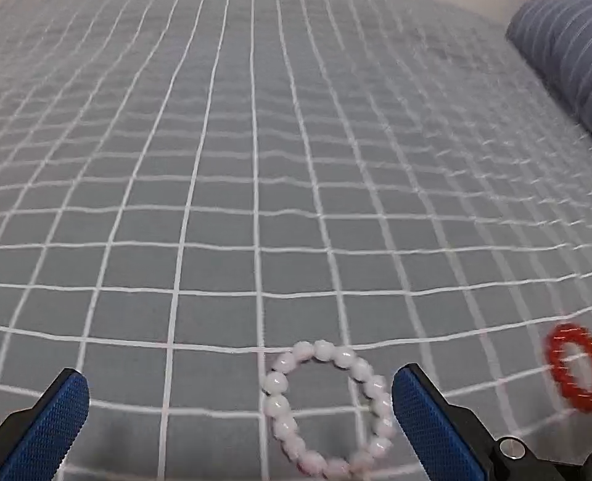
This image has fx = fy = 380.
please estimate depth for the checked bedspread located at column 180, row 173
Measure in centimeters. Digits only.
30
Camera-wise, the spot at pixel column 391, row 7 or the spot at pixel column 23, row 186, which is closer?
spot at pixel column 23, row 186
Judging from the image, how far is the spot at pixel column 209, row 212 from the checked bedspread located at column 180, row 173? Measure in centimeters. Digits only.
5
From where the camera sits, does the spot at pixel column 27, row 327 lie nearer than the spot at pixel column 350, row 103?
Yes
